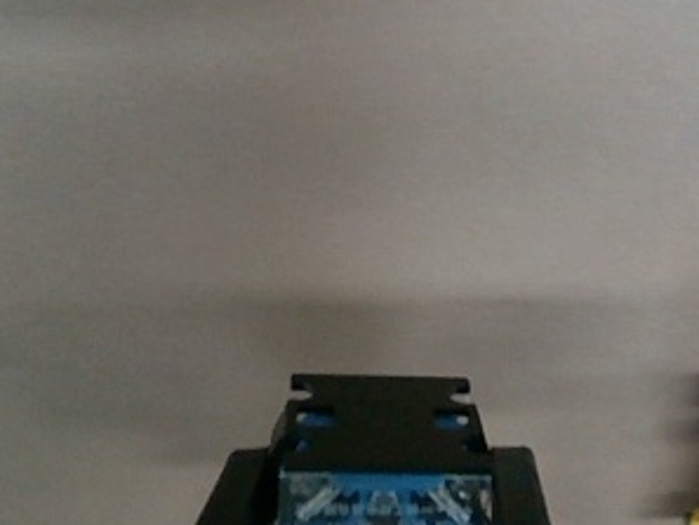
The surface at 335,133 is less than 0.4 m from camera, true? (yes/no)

yes

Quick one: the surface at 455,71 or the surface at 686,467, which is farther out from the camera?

surface at 686,467

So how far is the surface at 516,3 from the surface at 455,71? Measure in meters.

0.018

